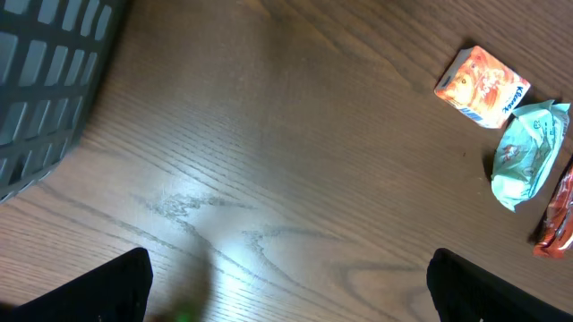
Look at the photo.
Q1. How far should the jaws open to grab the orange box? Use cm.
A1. Around 7.4 cm, I'd say.

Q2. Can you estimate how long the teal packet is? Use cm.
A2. Roughly 12.2 cm at its longest.

